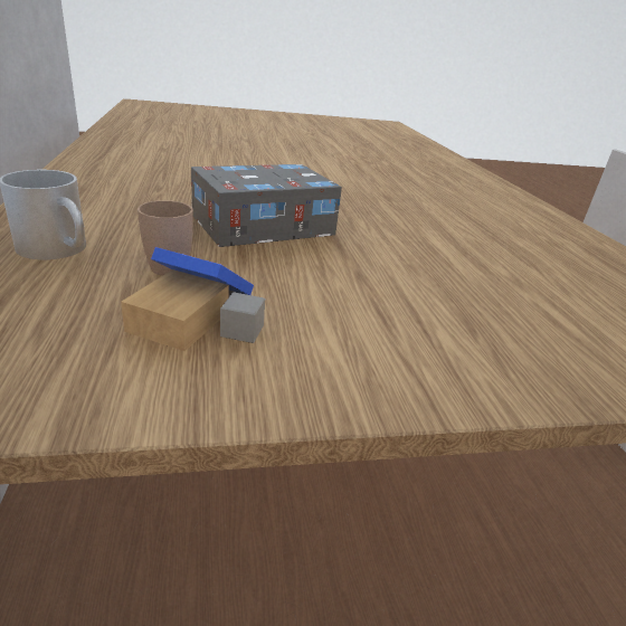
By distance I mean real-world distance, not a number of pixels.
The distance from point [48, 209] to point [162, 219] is 143 mm.
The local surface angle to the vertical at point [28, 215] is 0 degrees.
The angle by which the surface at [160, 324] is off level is 90 degrees.
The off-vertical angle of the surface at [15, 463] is 1 degree.
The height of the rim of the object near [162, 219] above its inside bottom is 75 mm.
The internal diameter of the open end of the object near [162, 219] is 58 mm.
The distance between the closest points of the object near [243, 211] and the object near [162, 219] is 62 mm.
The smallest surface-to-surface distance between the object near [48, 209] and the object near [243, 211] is 164 mm.
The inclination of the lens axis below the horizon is 30 degrees.
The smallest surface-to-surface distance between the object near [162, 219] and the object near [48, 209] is 64 mm.
